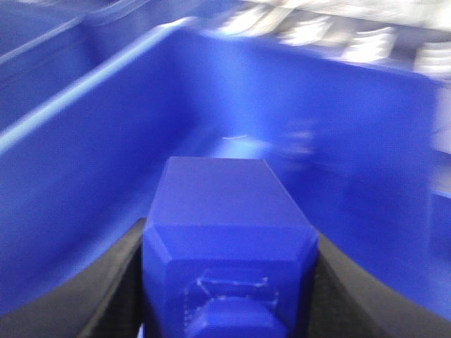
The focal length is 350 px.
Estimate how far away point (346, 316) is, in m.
0.074
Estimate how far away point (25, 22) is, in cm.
59.6
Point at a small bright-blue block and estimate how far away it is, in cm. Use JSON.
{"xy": [225, 212], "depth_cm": 10.1}
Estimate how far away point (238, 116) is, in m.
0.519
